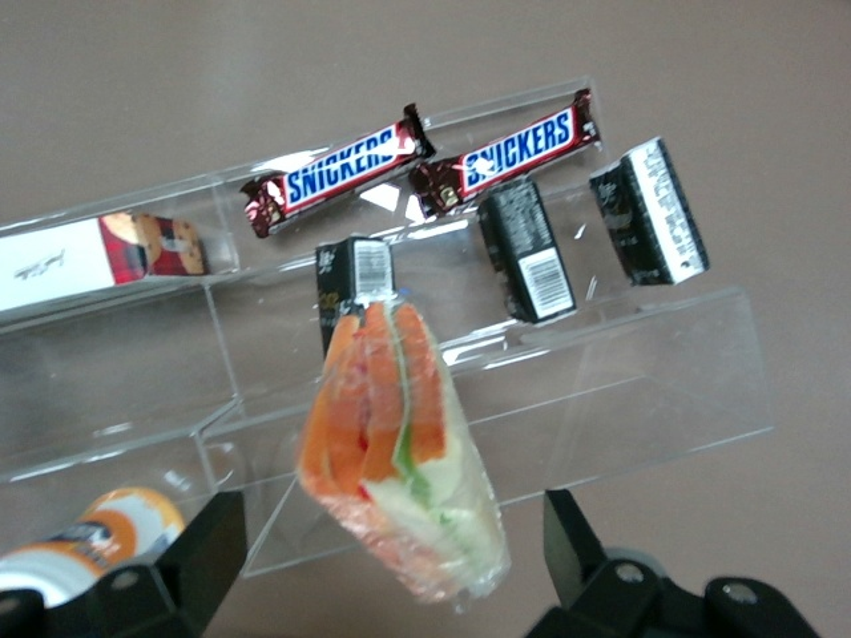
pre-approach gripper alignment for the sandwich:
left 0.2 cm; up 1.3 cm
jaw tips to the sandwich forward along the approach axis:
0.7 cm
